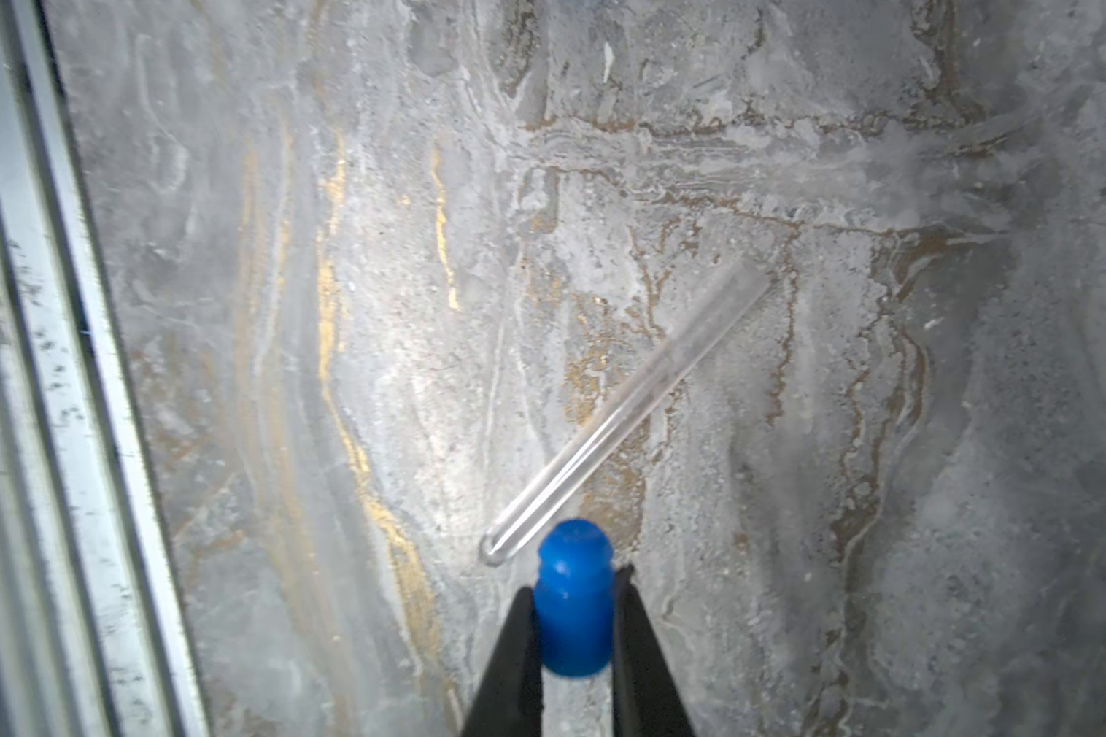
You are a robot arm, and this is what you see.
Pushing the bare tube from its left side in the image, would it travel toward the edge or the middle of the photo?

the edge

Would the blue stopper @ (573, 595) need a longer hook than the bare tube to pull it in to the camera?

no

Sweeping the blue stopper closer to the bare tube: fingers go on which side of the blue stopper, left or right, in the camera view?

left

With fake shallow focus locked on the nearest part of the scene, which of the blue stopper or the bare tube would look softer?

the bare tube

